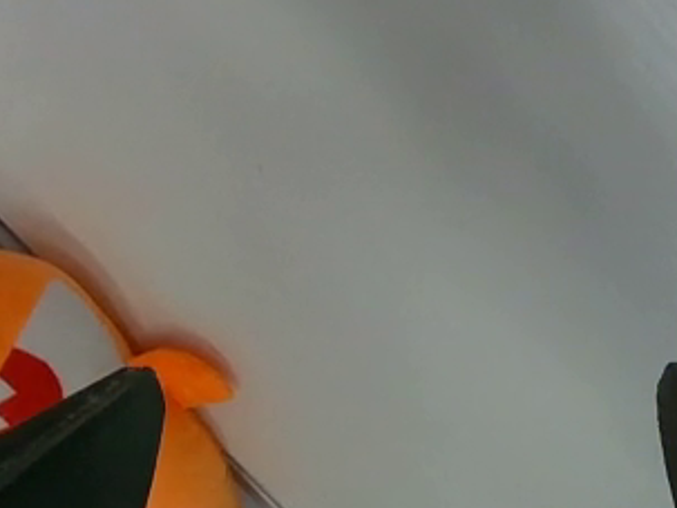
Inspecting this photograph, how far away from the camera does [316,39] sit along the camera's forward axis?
10.80 inches

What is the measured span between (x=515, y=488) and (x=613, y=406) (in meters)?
0.063

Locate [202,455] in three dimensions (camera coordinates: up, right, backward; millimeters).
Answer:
(-90, -61, -394)

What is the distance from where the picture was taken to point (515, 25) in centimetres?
24.1

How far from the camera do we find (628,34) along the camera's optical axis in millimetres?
227

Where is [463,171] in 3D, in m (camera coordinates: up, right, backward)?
(0.026, 0.039, -0.272)

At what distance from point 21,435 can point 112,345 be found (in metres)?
0.269

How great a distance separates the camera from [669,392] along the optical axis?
0.139 meters

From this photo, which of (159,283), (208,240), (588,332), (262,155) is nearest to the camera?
(588,332)

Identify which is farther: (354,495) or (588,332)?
(354,495)

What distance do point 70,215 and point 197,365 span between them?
0.082 metres

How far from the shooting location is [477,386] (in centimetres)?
31.4

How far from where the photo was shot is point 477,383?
12.35 inches

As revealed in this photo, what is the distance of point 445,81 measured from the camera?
0.852 feet

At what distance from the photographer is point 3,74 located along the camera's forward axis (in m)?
0.350

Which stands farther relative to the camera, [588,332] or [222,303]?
[222,303]

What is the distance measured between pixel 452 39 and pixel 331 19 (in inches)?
1.55

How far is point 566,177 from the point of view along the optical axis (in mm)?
256

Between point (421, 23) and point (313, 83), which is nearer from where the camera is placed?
point (421, 23)

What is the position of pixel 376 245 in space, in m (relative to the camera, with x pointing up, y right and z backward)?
(0.003, 0.014, -0.304)

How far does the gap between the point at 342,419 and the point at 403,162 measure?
0.412 ft

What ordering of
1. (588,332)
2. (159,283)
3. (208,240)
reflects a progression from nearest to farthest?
1. (588,332)
2. (208,240)
3. (159,283)

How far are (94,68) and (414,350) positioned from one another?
15.5 cm
